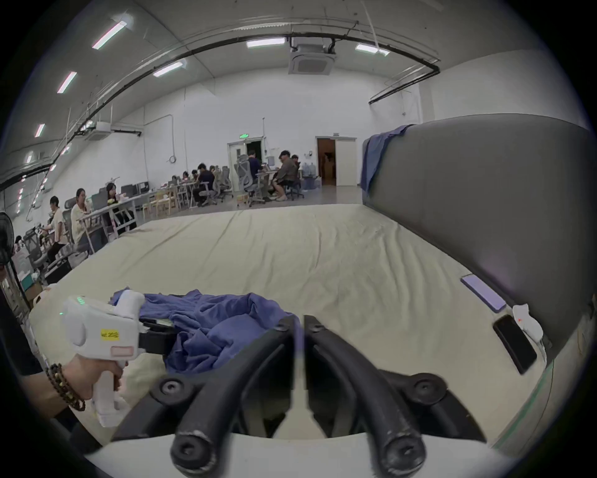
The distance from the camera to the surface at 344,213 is 42.5in.
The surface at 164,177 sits 246.8in from the camera.
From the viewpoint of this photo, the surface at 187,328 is 10.9in away.
